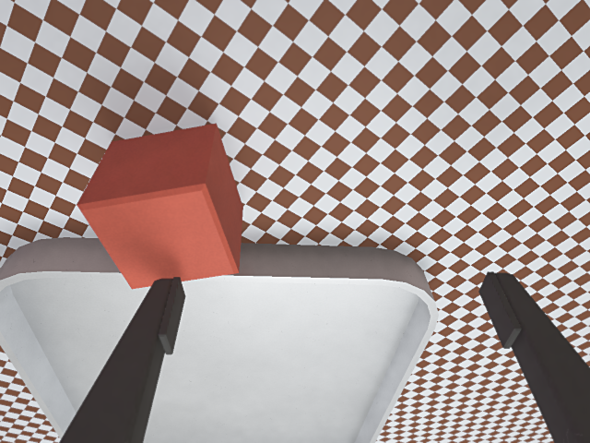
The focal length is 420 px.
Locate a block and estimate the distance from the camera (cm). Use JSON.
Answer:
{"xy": [167, 207], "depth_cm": 12.8}

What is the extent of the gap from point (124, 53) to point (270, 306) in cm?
13.8

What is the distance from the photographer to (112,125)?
153 mm

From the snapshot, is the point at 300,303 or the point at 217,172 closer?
the point at 217,172

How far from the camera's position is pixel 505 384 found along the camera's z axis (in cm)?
29.9

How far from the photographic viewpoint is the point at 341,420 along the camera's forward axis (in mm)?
317

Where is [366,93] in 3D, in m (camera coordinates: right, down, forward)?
(0.026, -0.046, 0.150)

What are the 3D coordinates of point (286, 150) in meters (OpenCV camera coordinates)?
(-0.003, -0.028, 0.164)

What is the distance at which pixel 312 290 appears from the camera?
215mm

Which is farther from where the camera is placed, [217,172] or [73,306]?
[73,306]

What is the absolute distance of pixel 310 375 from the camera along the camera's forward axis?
0.27 m

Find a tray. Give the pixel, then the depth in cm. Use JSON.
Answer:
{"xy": [229, 340], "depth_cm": 24.0}

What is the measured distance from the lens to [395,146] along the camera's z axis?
165 mm

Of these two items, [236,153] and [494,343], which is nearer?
[236,153]

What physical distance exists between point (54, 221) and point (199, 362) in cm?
12.2

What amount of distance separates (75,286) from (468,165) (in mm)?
190

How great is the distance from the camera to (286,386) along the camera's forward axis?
279 millimetres

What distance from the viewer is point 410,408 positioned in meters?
0.32

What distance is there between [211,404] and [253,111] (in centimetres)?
22.0
